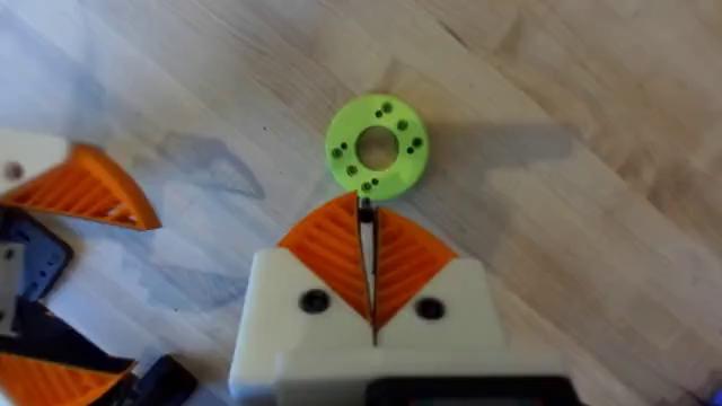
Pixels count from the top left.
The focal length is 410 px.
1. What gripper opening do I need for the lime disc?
around 87 millimeters
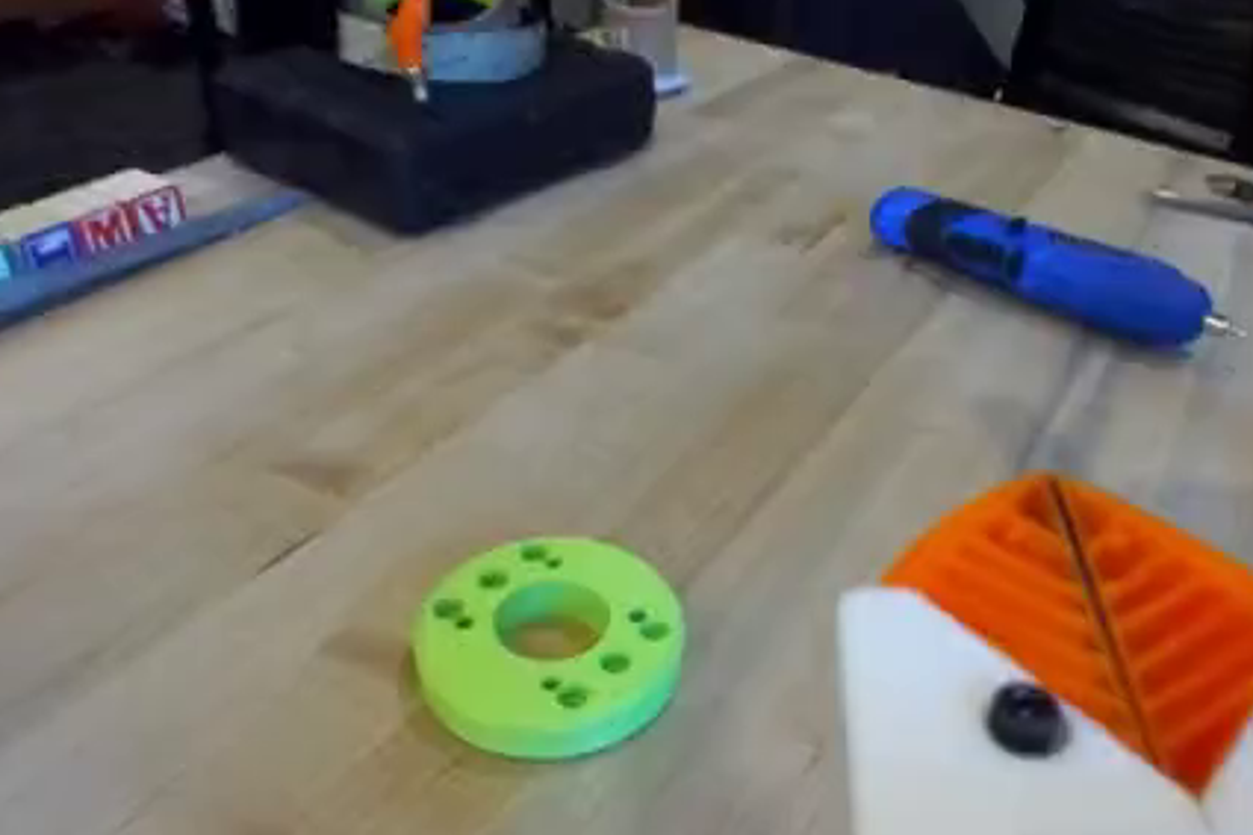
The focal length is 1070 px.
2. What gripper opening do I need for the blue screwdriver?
around 45 millimeters
